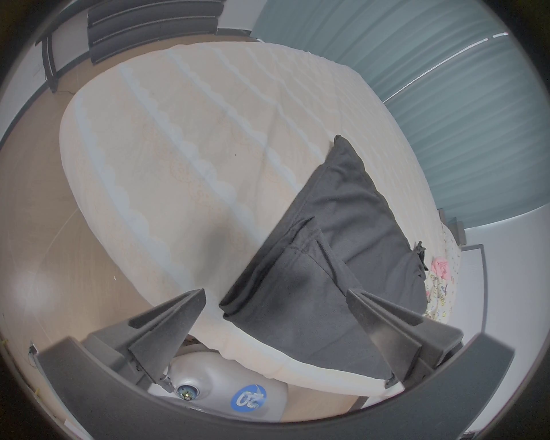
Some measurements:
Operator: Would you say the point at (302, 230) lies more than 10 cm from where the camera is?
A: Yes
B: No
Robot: A
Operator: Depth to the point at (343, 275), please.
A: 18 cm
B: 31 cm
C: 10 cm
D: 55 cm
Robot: A
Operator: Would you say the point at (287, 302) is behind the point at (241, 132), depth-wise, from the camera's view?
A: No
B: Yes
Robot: A
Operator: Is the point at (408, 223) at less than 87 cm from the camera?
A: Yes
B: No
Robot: A
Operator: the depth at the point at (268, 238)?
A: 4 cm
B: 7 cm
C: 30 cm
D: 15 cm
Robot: D
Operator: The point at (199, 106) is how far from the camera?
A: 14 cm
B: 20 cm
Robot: A
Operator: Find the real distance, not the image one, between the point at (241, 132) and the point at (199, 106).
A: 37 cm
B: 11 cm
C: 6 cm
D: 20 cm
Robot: C
